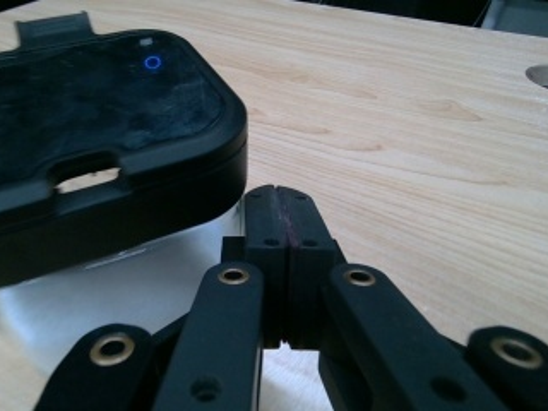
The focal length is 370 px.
direct distance point (393,269)–point (233,257) (millimeters): 97
line length point (470,209) to point (459,69) (millimeters): 165
point (470,209) z distance from camera (millimeters): 187
camera-to-point (393,269) distance (millimeters): 160
estimated 3D distance, point (439,62) to point (291,38) (millimeters): 128
